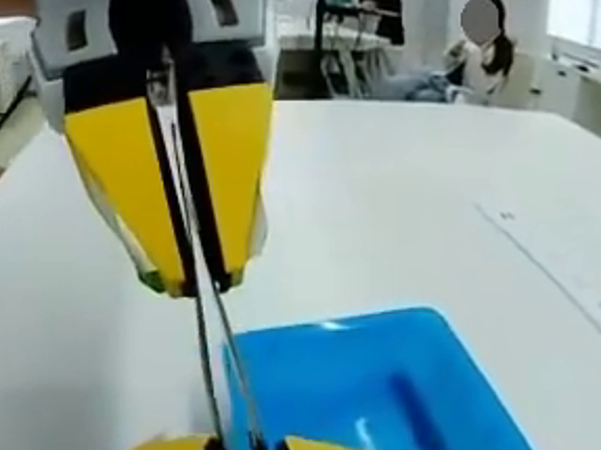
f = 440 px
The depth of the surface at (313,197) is 472 millimeters.
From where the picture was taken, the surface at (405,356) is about 248 millimeters away.
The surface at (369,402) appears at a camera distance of 242 millimeters.
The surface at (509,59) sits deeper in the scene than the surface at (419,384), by 1741 millimeters.
